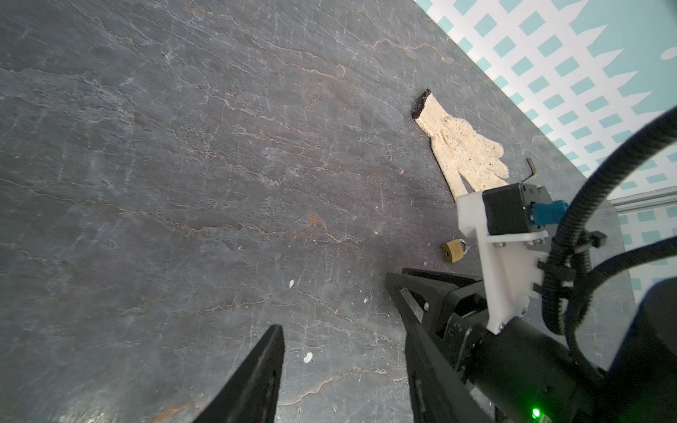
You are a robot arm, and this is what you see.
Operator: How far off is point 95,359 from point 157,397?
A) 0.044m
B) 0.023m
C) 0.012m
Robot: A
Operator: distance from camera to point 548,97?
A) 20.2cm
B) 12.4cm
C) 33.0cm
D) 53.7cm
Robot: D
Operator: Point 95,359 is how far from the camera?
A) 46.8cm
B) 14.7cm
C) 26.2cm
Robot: B
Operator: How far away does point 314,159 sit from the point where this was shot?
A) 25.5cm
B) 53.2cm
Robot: A
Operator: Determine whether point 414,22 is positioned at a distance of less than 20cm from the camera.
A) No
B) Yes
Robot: A
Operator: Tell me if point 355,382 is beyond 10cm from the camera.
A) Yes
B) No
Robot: A
